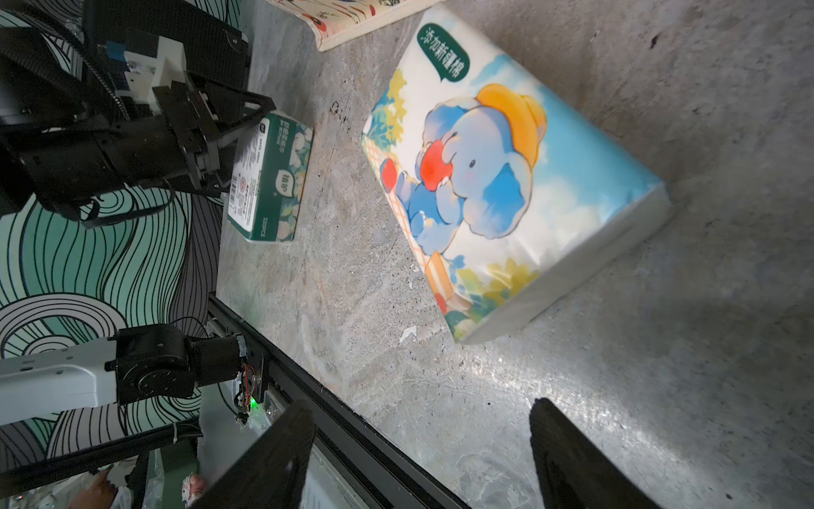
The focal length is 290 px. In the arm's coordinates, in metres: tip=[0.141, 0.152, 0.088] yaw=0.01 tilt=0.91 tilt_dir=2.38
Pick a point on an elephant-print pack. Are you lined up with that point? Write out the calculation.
Elephant-print pack: pixel (498, 175)
Going straight down, the gripper lands at: (524, 364)
Gap right in the image: about 0.016 m, after correcting for the viewing angle (in raw pixels, the point is left of the landing spot)
Gap up in the image: about 0.081 m
Image right, in the arm's axes = (cos(yaw), sin(yaw)) = (cos(0.01), sin(0.01)) = (1.000, 0.010)
Image up, in the arm's axes = (-sin(yaw), cos(yaw)) = (-0.010, 1.000)
Move = gap right * image right + gap up * image up = 0.016 * (1.000, 0.010) + 0.081 * (-0.010, 1.000) = (0.015, 0.081) m
New position = tip + move = (0.141, 0.152) + (0.015, 0.081) = (0.156, 0.233) m
Length of the move = sqrt(0.015^2 + 0.081^2) = 0.082 m
Lined up (within 0.02 m)? 0.082 >= 0.02, so no
